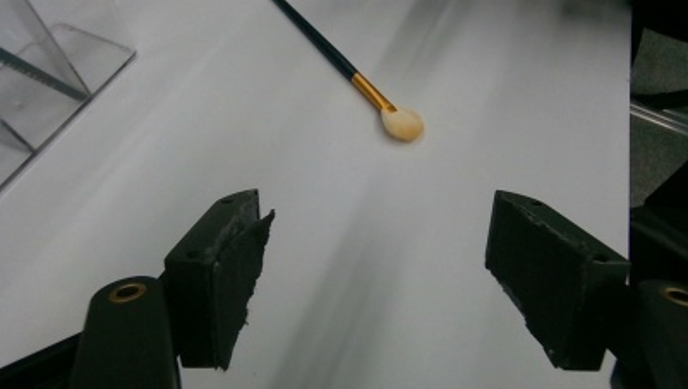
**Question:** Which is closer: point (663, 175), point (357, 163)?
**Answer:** Point (357, 163)

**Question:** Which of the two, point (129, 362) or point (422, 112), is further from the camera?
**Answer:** Point (422, 112)

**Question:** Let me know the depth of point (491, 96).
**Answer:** ~240 mm

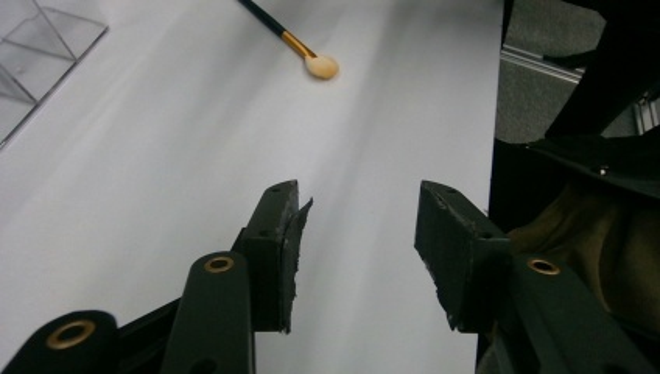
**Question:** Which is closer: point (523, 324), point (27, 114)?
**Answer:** Point (523, 324)

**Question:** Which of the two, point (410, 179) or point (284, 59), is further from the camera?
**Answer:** Point (284, 59)

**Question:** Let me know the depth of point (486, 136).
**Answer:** ~246 mm

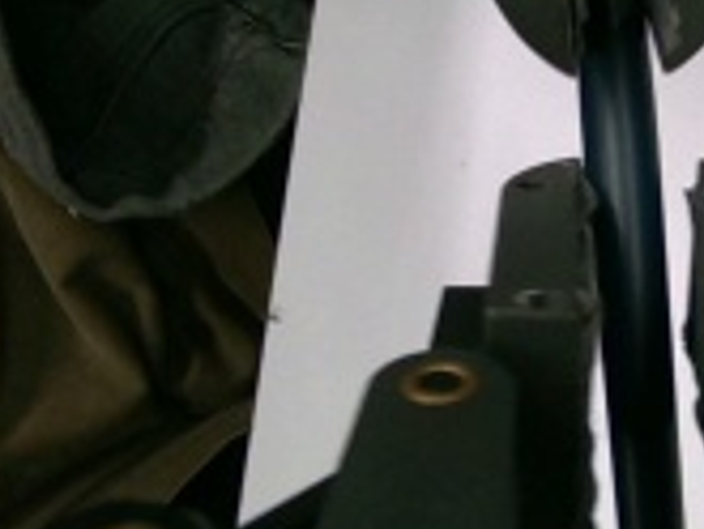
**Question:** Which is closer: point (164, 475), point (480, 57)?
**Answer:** Point (480, 57)

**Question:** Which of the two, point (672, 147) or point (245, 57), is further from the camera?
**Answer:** Point (245, 57)

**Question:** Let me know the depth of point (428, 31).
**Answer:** ~237 mm

